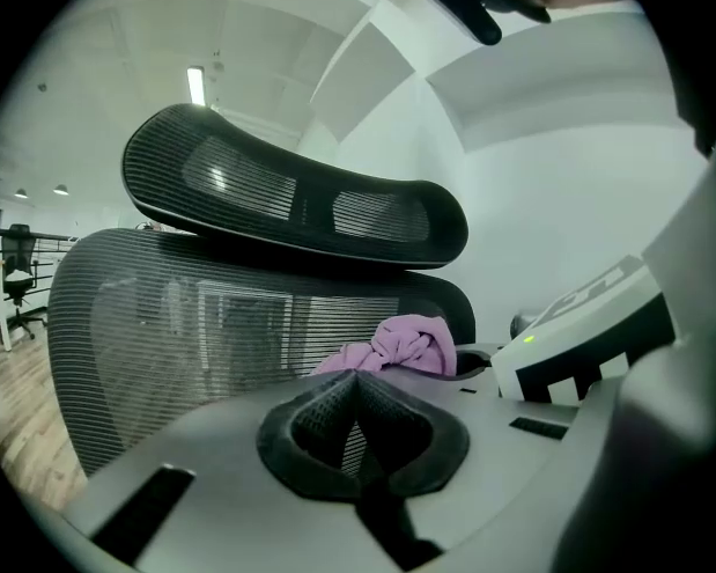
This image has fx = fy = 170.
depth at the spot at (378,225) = 20.4 cm
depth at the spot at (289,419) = 5.5 cm
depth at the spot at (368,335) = 22.4 cm
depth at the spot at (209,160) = 10.5 cm
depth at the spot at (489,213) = 33.0 cm
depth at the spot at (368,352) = 13.8 cm
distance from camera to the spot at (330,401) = 7.8 cm
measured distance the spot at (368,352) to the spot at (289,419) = 9.0 cm
